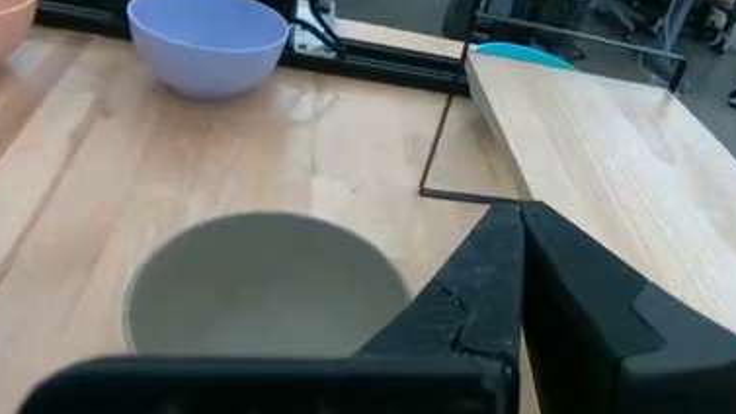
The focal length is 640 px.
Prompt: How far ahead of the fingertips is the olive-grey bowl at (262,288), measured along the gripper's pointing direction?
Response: 23.5 cm.

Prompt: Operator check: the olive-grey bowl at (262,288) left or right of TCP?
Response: That's left.

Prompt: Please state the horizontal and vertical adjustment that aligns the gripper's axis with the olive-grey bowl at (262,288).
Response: The gripper should go 12.7 cm to the left and 17.9 cm down.

